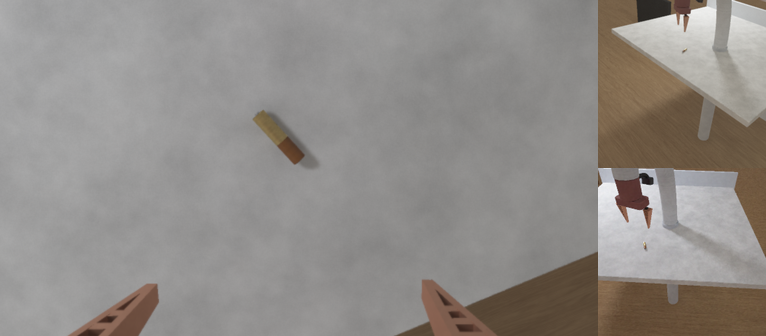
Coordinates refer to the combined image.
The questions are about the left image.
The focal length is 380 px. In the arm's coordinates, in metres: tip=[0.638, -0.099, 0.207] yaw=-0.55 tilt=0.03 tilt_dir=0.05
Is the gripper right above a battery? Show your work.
Battery: at (278, 136)
Going straight down, the gripper lands at: (303, 180)
Error right in the image ≈ -0.016 m
Error up in the image ≈ 0.034 m
Image right, in the arm's axes = (cos(yaw), sin(yaw)) = (cos(-0.55), sin(-0.55)) = (0.853, -0.523)
Image up, in the arm's axes = (-sin(yaw), cos(yaw)) = (0.523, 0.853)
Move = error right · image right + error up · image up = -0.016 · (0.853, -0.523) + 0.034 · (0.523, 0.853) = (0.004, 0.037) m
New position = tip + move = (0.638, -0.099) + (0.004, 0.037) = (0.642, -0.062) m
Length of the move = √(0.004² + 0.037²) = 0.037 m
Lined up (within 0.02 m)? 0.037 ≥ 0.02, so no
